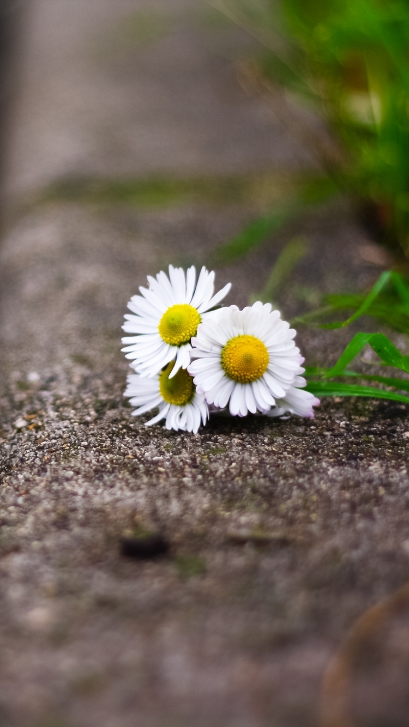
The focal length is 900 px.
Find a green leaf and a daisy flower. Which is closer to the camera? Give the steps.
Green leaf: at (252, 236), depth ≈ 25.1 cm
Daisy flower: at (246, 359), depth ≈ 16.6 cm
Depths: 16.6 < 25.1
Closer to the camera: daisy flower
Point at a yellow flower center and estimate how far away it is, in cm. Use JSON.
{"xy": [245, 358], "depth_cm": 16.6}
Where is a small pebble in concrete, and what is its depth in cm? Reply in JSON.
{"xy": [144, 546], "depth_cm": 14.8}
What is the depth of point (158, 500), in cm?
15.7
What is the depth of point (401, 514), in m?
0.15
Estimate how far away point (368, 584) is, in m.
0.14
